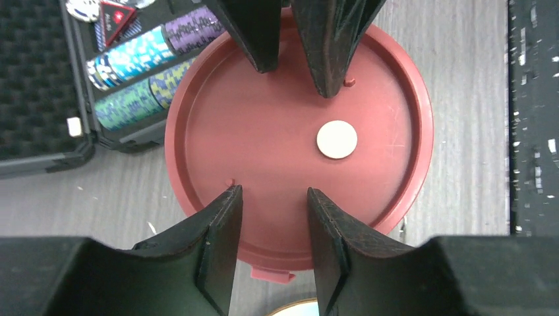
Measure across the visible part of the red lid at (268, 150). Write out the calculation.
Physical size ≈ 14.2 cm
Edges: (177, 196), (420, 76)
Apparent size = √((420 - 177)² + (196 - 76)²) = 271 px
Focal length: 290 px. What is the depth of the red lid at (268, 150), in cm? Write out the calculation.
Depth = focal length · physical size / apparent size = 290 · 14.2 / 271 = 15.2 cm
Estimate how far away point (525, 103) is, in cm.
28.2
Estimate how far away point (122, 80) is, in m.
0.317
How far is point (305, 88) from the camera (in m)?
0.162
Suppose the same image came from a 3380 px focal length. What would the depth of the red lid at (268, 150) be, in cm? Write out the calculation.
Depth = focal length · physical size / apparent size = 3380 · 14.2 / 271 = 177.1 cm
